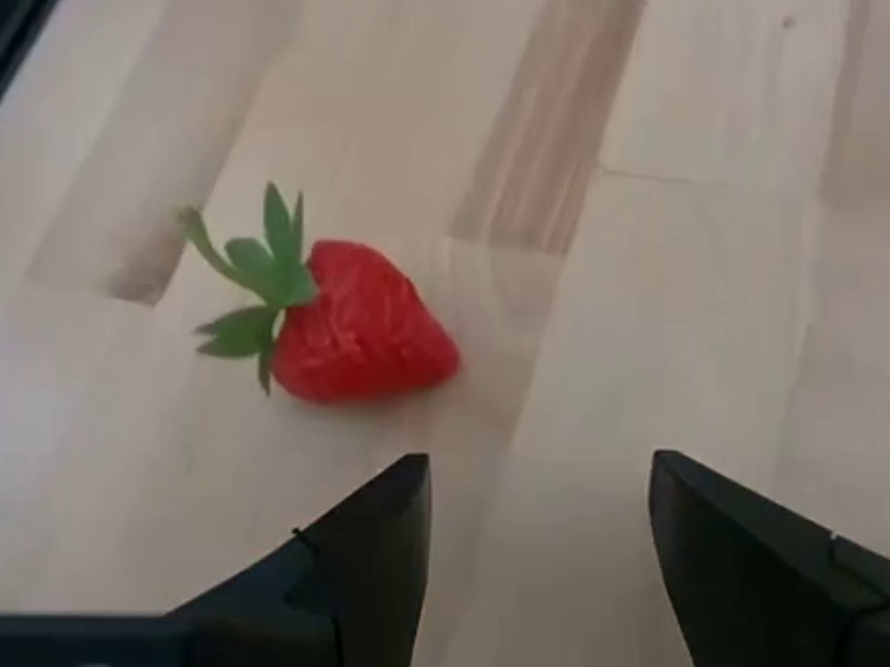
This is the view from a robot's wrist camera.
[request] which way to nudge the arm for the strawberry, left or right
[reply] Left.
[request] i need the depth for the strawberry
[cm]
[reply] 11.9 cm.
